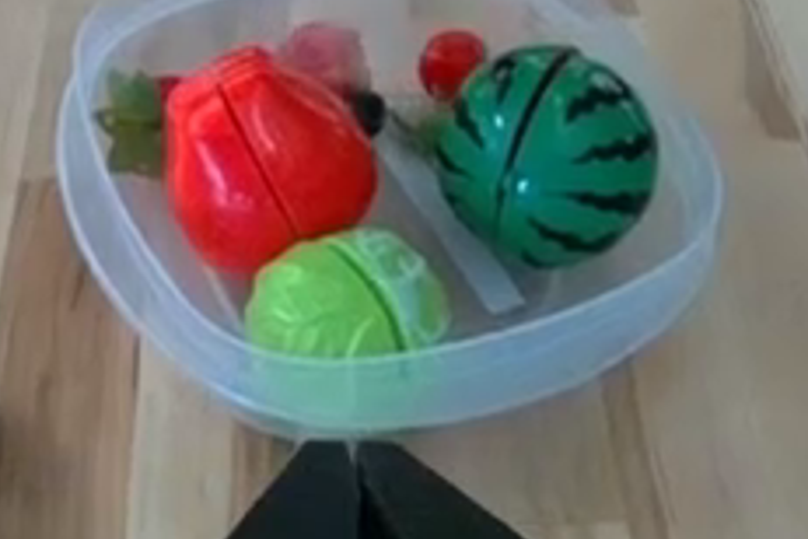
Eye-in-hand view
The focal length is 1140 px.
A graduated filter darkens the photo progressively toward its bottom edge. Which of the green apple at x=348, y=292 or the striped melon at x=554, y=152 gets darkened more? the green apple
If I exchange the positions of the green apple at x=348, y=292 and the striped melon at x=554, y=152, which way does the green apple at x=348, y=292 travel in this photo, left or right? right
If a sheet were pulled sideways across the picture so it covered the striped melon at x=554, y=152 before the green apple at x=348, y=292, which side would it come from, left or right? right
Which of the green apple at x=348, y=292 or the striped melon at x=554, y=152 leaves more empty space between itself and the bottom of the image? the striped melon
